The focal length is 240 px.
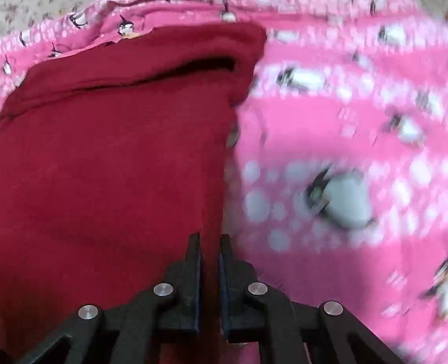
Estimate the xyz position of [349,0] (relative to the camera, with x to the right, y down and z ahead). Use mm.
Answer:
(246, -336, 316)

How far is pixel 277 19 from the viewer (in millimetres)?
330

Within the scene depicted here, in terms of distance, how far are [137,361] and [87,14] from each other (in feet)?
1.84

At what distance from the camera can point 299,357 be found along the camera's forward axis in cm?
5.2

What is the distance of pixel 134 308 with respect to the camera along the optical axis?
71mm

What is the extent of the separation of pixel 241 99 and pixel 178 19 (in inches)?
10.23

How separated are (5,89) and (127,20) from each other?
0.38m

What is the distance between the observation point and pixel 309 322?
0.236 ft

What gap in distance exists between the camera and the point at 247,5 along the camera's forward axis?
346 mm

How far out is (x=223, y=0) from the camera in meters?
0.34

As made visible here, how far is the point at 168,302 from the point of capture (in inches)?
3.03

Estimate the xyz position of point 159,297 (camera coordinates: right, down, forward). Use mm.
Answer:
(-22, 41, 77)

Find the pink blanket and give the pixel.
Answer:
(378, 145)

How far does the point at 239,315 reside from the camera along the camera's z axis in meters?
0.08

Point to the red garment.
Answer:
[99,168]

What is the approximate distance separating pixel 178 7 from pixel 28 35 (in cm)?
42.2
